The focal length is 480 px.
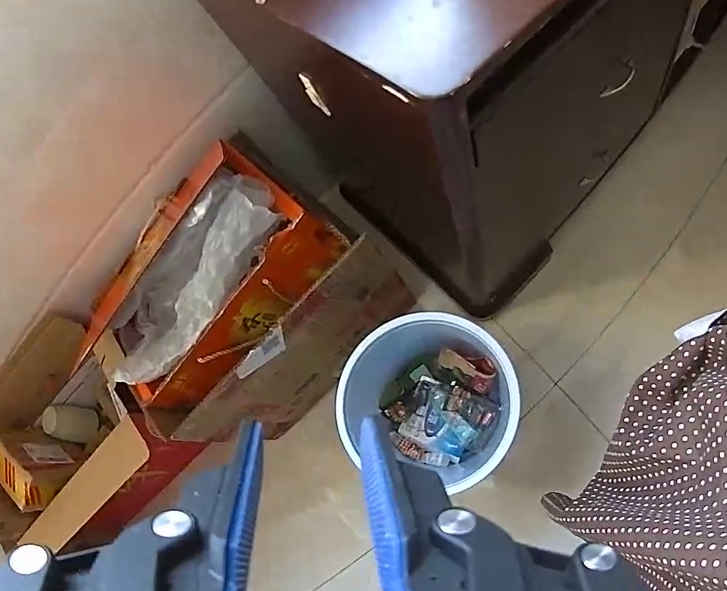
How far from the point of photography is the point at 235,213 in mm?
548

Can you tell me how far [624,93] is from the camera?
0.554m

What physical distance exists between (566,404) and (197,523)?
0.830m

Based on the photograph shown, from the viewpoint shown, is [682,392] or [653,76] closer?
[682,392]

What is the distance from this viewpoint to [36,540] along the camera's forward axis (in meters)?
0.655

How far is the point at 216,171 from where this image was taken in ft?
1.698

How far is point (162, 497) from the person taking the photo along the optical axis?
97.4 centimetres

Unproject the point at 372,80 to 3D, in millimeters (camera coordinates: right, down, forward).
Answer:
(9, -153, 317)

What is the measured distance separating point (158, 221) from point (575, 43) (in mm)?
593

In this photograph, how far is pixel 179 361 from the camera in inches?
23.83

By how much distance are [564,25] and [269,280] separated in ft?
1.519

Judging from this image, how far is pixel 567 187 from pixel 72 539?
3.333 feet

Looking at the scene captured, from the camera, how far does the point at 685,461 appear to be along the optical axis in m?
0.319

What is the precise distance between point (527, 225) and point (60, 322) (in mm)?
764

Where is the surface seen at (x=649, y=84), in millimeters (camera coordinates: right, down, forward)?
(487, -351, 638)

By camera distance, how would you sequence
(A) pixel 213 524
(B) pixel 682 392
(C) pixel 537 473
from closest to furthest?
1. (A) pixel 213 524
2. (B) pixel 682 392
3. (C) pixel 537 473

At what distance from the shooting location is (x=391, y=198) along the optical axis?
26.14 inches

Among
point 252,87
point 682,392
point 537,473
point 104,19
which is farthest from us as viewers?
point 537,473

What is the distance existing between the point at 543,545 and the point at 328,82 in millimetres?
801

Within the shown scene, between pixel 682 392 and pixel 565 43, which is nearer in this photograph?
pixel 565 43

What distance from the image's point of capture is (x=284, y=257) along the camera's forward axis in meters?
0.608

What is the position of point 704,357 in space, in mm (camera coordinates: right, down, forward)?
(322, 53, 360)

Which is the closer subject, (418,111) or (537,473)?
(418,111)
